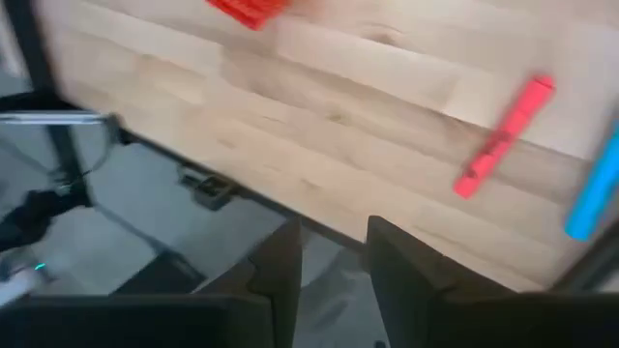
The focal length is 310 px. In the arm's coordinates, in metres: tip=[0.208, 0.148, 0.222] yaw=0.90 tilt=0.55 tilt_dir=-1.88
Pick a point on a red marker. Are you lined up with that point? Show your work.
Red marker: at (534, 97)
Where the gripper would land: (448, 81)
Offset right in the picture ~ 0.067 m
Offset up in the picture ~ -0.001 m
Picture right, in the arm's axes = (cos(yaw), sin(yaw)) = (cos(0.90), sin(0.90)) = (0.622, 0.783)
Picture up, in the arm's axes = (-sin(yaw), cos(yaw)) = (-0.783, 0.622)
Move = offset right * picture right + offset up * picture up = 0.067 * (0.622, 0.783) + (-0.001) * (-0.783, 0.622) = (0.042, 0.052) m
New position = tip + move = (0.208, 0.148) + (0.042, 0.052) = (0.250, 0.200) m
Distance to move = sqrt(0.042**2 + 0.052**2) = 0.067 m
Lined up (within 0.02 m)? 0.067 >= 0.02, so no
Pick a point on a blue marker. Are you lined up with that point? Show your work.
Blue marker: at (596, 194)
Where the gripper would land: (448, 81)
Offset right in the picture ~ 0.133 m
Offset up in the picture ~ -0.071 m
Picture right, in the arm's axes = (cos(yaw), sin(yaw)) = (cos(0.90), sin(0.90)) = (0.622, 0.783)
Picture up, in the arm's axes = (-sin(yaw), cos(yaw)) = (-0.783, 0.622)
Move = offset right * picture right + offset up * picture up = 0.133 * (0.622, 0.783) + (-0.071) * (-0.783, 0.622) = (0.138, 0.060) m
New position = tip + move = (0.208, 0.148) + (0.138, 0.060) = (0.346, 0.208) m
Distance to move = sqrt(0.138**2 + 0.060**2) = 0.150 m
Lined up (within 0.02 m)? 0.150 >= 0.02, so no
